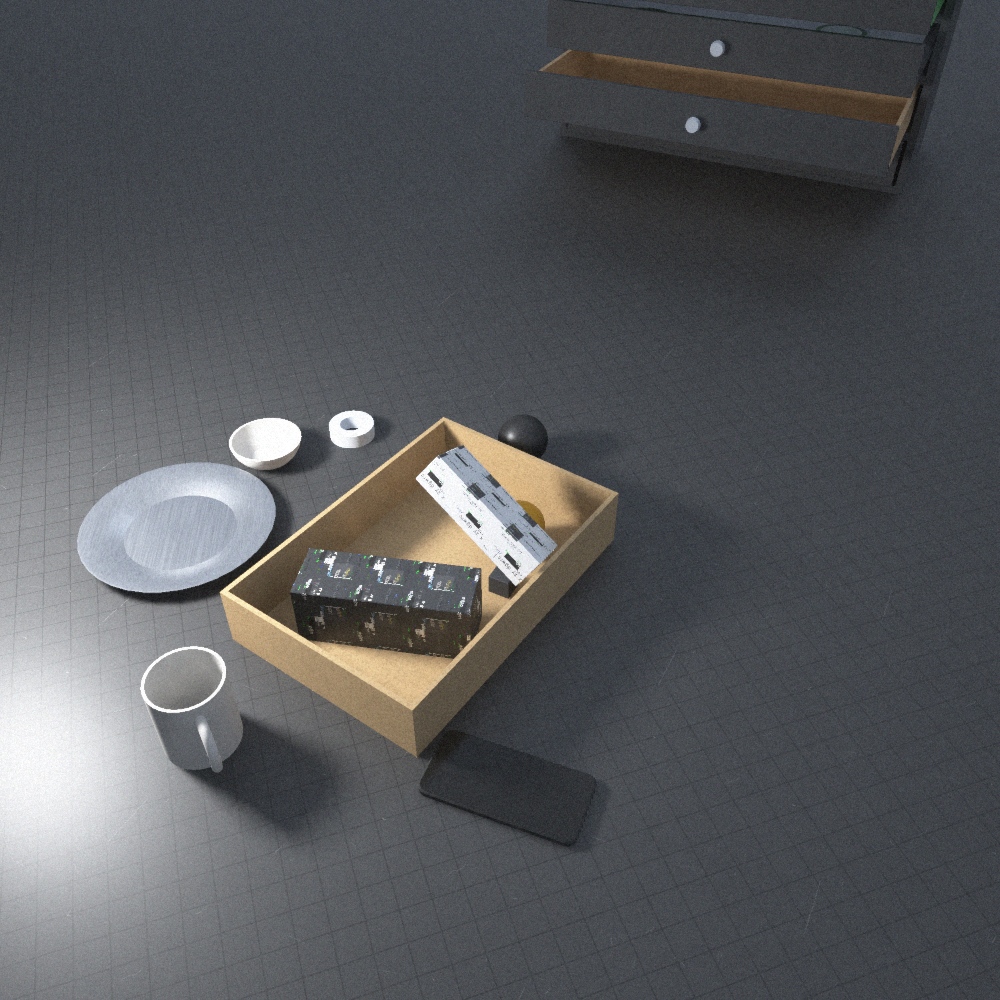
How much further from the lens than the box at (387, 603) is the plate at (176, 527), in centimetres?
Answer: About 19.6 cm
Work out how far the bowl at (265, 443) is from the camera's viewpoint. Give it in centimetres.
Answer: About 130.4 cm
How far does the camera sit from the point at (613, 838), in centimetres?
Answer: About 87.1 cm
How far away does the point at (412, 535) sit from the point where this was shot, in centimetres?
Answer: About 117.1 cm
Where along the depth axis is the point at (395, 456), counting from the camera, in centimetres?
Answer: About 117.3 cm
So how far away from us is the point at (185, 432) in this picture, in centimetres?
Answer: About 133.4 cm
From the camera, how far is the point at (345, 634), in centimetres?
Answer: About 102.7 cm
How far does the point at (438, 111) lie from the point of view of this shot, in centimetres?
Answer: About 229.7 cm
